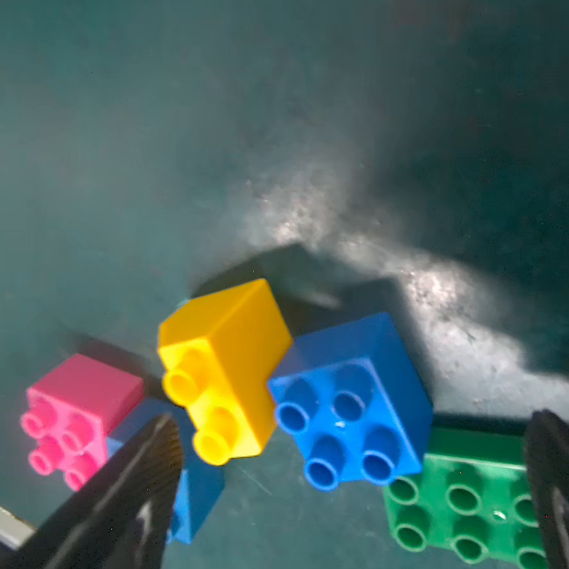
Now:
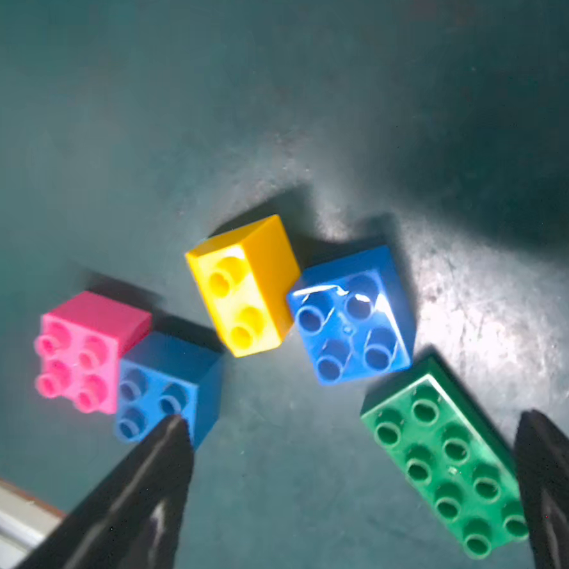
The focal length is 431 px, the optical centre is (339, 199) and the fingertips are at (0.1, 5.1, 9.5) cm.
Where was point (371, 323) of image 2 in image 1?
[366, 424]
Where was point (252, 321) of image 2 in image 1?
[223, 428]
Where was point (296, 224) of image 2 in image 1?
[285, 286]
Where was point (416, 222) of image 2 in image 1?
[423, 283]
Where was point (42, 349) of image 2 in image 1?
[27, 428]
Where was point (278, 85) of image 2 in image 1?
[242, 123]
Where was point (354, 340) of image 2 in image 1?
[351, 437]
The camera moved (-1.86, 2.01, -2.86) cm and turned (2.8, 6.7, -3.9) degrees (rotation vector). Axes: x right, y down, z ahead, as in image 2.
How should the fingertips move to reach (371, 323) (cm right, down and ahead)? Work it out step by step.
Match in image 1: (366, 424)
Lens distortion: small
With the camera's turn undone = (366, 424) rotated by (-2.8, -6.7, 3.9) degrees = (299, 452)
Shift in y = 452 - 323 = 129 px
Pixels from centre = 452 - 199 = 253 px
Depth = (focal length · move down - pixels from centre · move ahead) / shift = (431 · 2.01 - 253 · (-2.86)) / 129 = (866.31 - (-723.58)) / 129 = 1589.89 / 129 = 12.3 cm
Right of the camera ≈ 0.9 cm
Down from the camera ≈ 3.3 cm
From the fingertips = (right, down, depth) - fingertips = (0.9, 3.3, 12.3) - (0.1, 5.1, 9.5) = (0.8, -1.8, 2.8) cm
Is that point where the fingertips would close? no
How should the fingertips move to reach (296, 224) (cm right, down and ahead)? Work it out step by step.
Match in image 1: (285, 286)
Lens distortion: small
With the camera's turn undone = (285, 286) rotated by (-2.8, -6.7, 3.9) degrees = (225, 305)
Shift in y = 305 - 224 = 81 px
Pixels from centre = 305 - 199 = 106 px
Depth = (focal length · move down - pixels from centre · move ahead) / shift = (431 · 2.01 - 106 · (-2.86)) / 81 = (866.31 - (-303.16)) / 81 = 1169.47 / 81 = 14.4 cm
Right of the camera = (x - centre x) · depth / focal length = (296 - 339) · 14.4 / 431 = -1.4 cm
Down from the camera = (y - centre y) · depth / focal length = (224 - 199) · 14.4 / 431 = 0.8 cm
From the fingertips = (right, down, depth) - fingertips = (-1.4, 0.8, 14.4) - (0.1, 5.1, 9.5) = (-1.5, -4.3, 4.9) cm
Is that point where the fingertips would close? no
